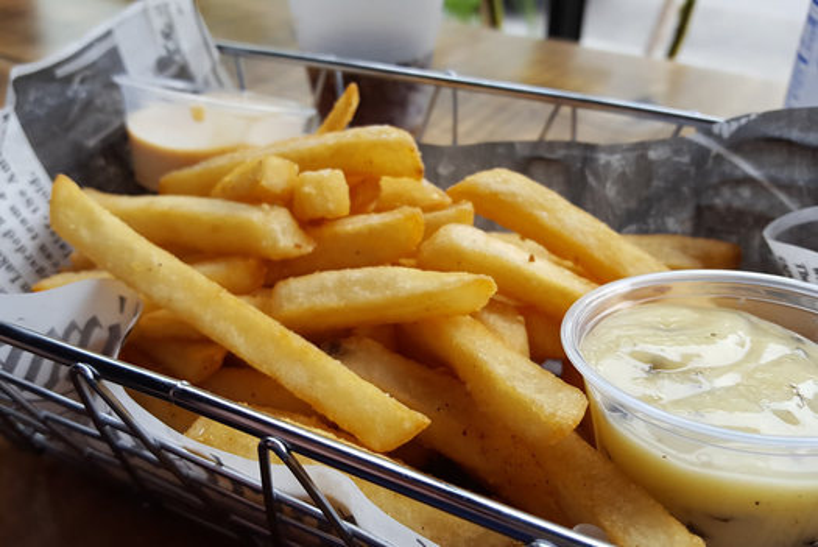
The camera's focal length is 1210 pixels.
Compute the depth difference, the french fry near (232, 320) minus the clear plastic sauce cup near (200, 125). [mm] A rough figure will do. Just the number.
-117
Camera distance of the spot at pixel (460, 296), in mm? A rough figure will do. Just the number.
269
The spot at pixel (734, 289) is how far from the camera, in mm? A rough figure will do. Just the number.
298
